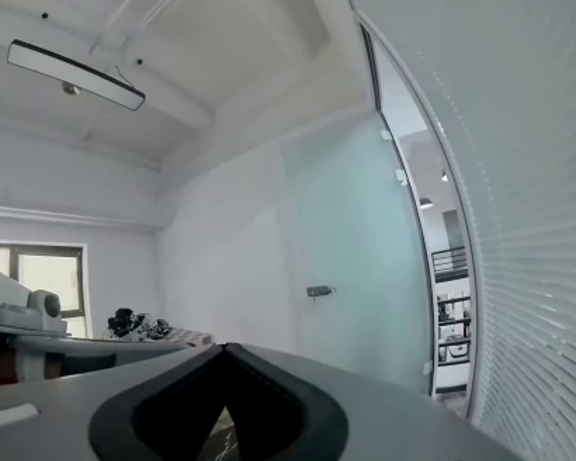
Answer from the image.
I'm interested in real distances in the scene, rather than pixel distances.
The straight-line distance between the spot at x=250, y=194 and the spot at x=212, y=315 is 1.37 m.
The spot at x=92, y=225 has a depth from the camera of 1.92 m.
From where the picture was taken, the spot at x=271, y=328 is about 1.83 m away.
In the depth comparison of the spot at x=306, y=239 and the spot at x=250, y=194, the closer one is the spot at x=306, y=239.
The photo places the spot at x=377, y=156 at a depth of 1.64 m.
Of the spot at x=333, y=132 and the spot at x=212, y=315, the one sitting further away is the spot at x=212, y=315.
